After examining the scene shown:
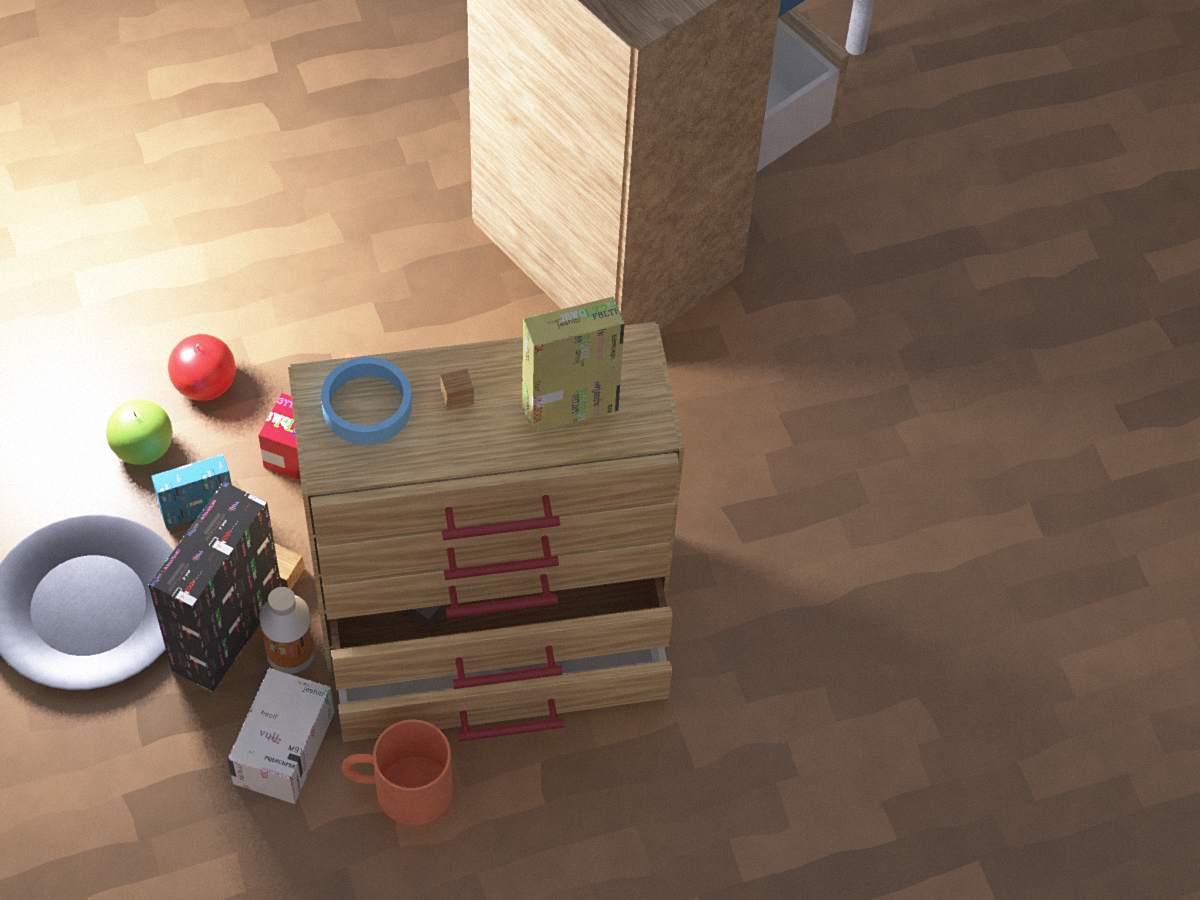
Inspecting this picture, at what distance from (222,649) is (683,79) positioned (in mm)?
825

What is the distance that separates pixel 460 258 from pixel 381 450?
702 mm

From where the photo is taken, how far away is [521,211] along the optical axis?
2.956m

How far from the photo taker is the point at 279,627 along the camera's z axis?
265.9 centimetres

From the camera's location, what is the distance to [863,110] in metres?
3.218

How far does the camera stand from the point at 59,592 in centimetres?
278.3

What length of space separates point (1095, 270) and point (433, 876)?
118.6cm

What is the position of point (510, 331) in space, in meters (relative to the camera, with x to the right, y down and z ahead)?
(-0.114, -0.150, 3.006)

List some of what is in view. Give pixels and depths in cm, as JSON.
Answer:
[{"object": "bottle", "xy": [287, 631], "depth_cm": 266.2}]

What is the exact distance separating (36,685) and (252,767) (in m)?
0.301

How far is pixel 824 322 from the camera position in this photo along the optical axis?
3029 mm

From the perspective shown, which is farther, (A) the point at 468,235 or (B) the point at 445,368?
(A) the point at 468,235

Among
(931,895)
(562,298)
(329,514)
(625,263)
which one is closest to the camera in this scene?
(329,514)

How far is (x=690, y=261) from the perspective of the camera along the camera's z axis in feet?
9.637

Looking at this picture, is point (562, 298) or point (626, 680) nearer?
point (626, 680)

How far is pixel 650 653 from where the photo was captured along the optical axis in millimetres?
2761

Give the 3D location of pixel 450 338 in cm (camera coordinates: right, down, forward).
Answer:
(-18.9, -14.1, 299.8)

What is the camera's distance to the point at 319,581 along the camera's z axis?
253.3 centimetres
